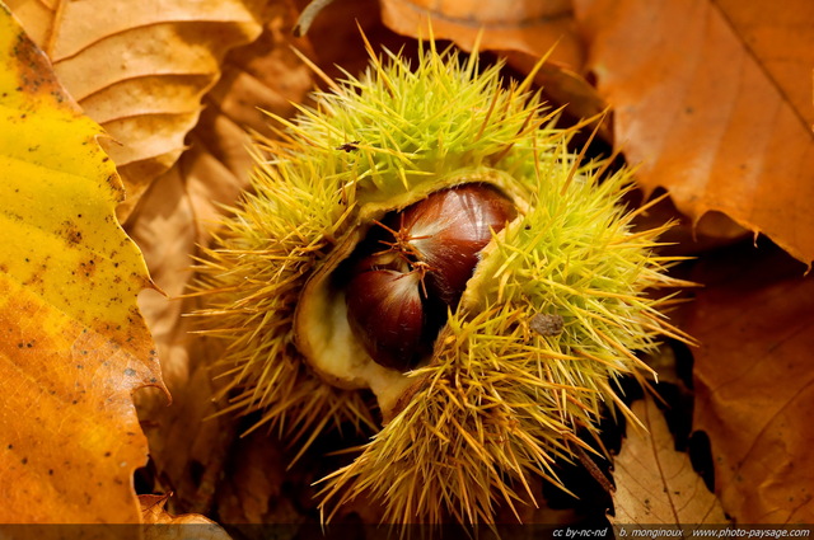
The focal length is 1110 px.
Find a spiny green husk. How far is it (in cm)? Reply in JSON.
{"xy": [489, 336], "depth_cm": 16.8}
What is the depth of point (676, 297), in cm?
20.9
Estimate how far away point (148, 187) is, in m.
0.205
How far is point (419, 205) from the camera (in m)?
0.180
